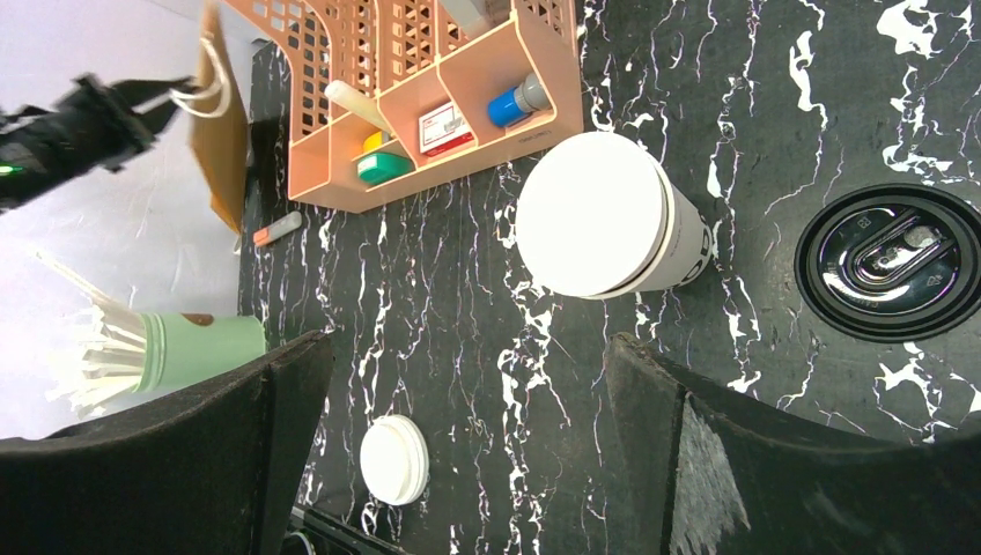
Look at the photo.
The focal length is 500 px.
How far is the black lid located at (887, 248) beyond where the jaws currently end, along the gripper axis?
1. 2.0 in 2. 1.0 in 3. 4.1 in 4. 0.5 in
3
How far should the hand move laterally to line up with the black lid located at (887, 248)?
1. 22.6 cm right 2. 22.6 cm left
1
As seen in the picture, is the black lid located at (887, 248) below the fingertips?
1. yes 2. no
2
